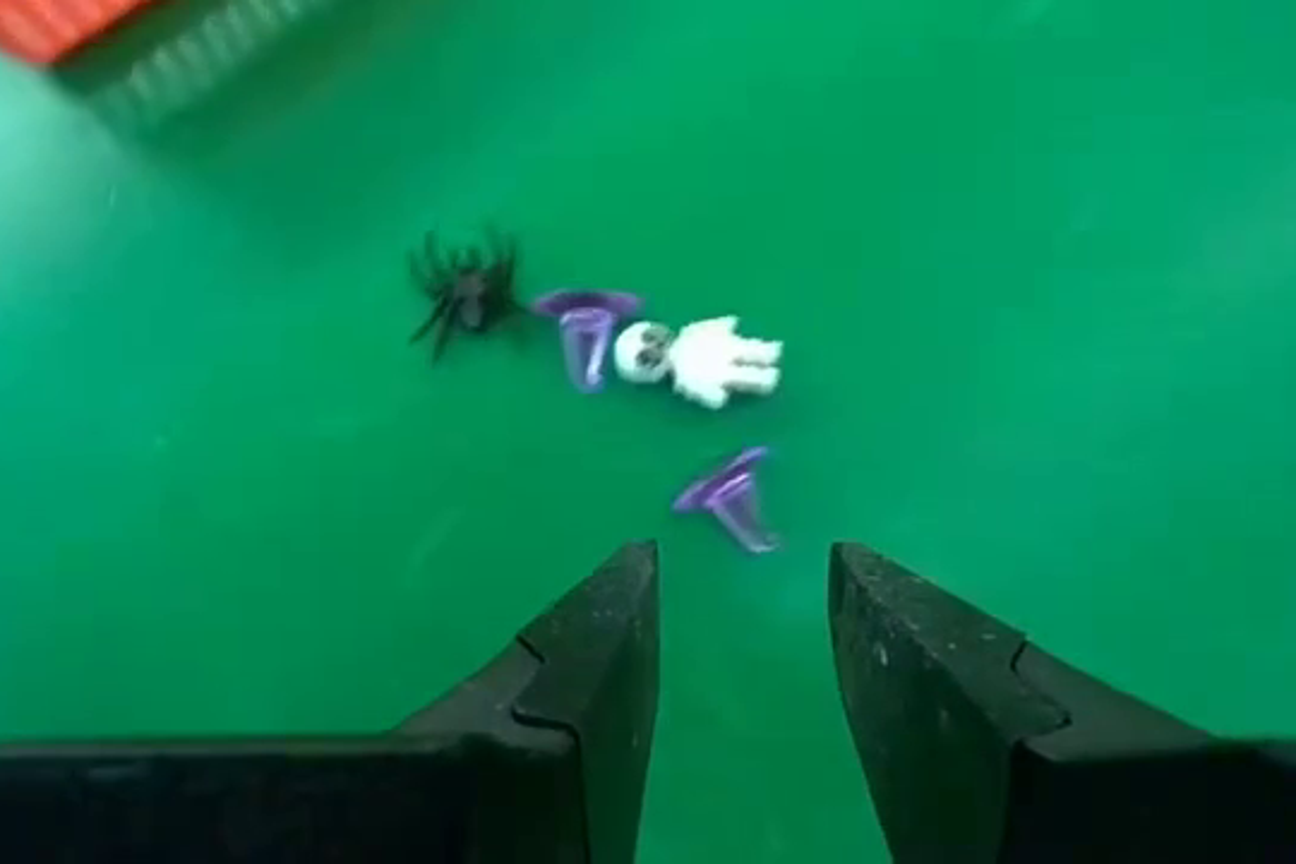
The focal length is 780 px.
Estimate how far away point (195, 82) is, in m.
0.188
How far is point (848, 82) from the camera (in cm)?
19.5
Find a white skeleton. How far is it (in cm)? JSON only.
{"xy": [699, 361], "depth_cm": 17.2}
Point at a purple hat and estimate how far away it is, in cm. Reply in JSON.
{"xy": [730, 495], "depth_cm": 17.4}
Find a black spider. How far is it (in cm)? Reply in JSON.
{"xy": [466, 286], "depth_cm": 17.9}
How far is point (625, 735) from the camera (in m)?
0.074
